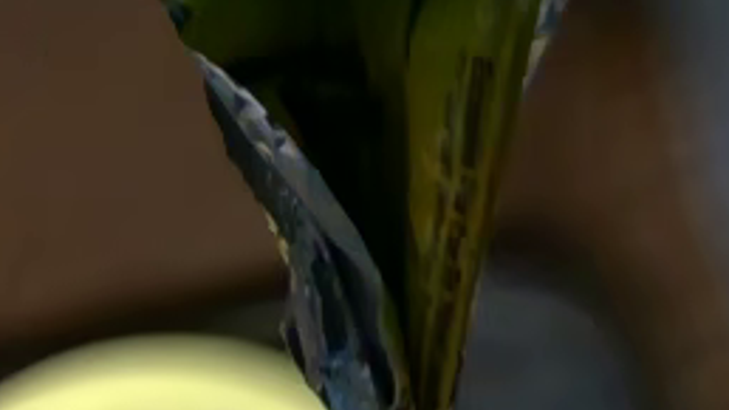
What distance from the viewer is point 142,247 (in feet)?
0.919

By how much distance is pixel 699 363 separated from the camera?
0.822 feet

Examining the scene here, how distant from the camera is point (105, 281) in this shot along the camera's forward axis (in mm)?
281

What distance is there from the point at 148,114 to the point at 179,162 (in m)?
0.018

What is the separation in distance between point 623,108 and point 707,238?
4.4 cm

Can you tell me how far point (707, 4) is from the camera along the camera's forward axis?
25.8cm

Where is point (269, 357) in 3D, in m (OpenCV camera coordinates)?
(-0.027, 0.044, 0.266)

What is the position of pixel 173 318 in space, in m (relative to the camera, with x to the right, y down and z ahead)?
(-0.056, 0.034, 0.276)

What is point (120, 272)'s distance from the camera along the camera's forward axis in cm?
28.0

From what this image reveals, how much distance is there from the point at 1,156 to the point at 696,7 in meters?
0.215

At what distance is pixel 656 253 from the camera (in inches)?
10.06

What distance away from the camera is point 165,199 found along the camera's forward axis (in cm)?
28.0

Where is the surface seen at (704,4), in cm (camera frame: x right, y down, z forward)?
(9.8, -5.8, 25.9)

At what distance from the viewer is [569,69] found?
0.265 m

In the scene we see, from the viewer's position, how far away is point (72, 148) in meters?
0.286

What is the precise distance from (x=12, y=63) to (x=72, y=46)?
0.020m
